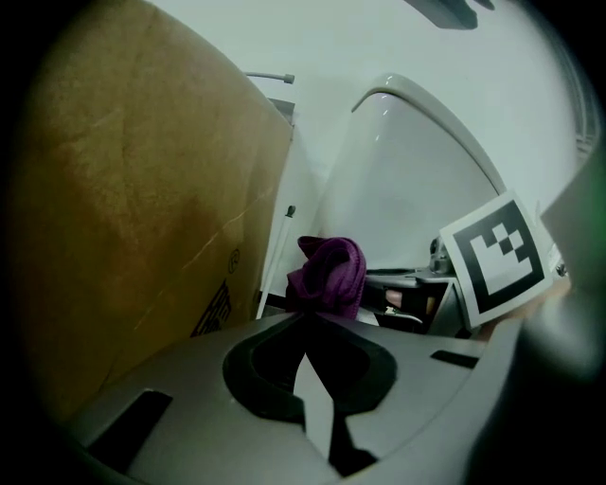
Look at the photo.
Work out whether pixel (351, 335) or the toilet at (406, 170) is the more distant one.
A) the toilet at (406, 170)
B) pixel (351, 335)
A)

Work out whether pixel (180, 227) or pixel (369, 243) is the more distant one.
A) pixel (369, 243)
B) pixel (180, 227)
A)

Work out whether pixel (417, 176) or pixel (277, 216) is the more distant one.
A) pixel (277, 216)
B) pixel (417, 176)
A)

Work out whether pixel (207, 162) or pixel (247, 274) is the more distant one.
A) pixel (207, 162)
B) pixel (247, 274)
B)

How far is the toilet at (406, 170) from pixel (351, 335)?
A) 4.2 centimetres
B) 30.5 centimetres
C) 15.7 centimetres
D) 8.1 centimetres
C)

